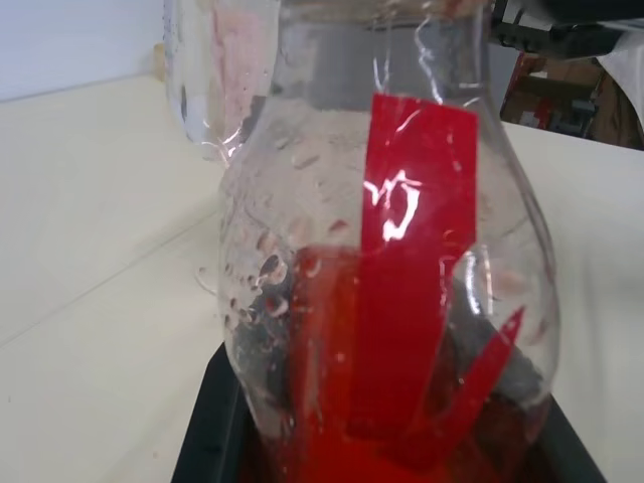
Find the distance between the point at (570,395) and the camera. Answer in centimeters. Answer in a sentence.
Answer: The depth of the point at (570,395) is 22.2 cm.
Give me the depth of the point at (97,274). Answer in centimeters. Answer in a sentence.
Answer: From the viewpoint of this photo, the point at (97,274) is 27.6 cm away.
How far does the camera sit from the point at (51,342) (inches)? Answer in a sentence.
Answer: The depth of the point at (51,342) is 8.9 in.
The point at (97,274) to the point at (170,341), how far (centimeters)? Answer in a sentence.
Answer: Going straight from the point at (97,274) to the point at (170,341) covers 8.9 cm.
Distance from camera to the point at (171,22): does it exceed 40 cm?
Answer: no
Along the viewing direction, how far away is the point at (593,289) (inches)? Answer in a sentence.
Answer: The distance between the lens and the point at (593,289) is 11.6 in.
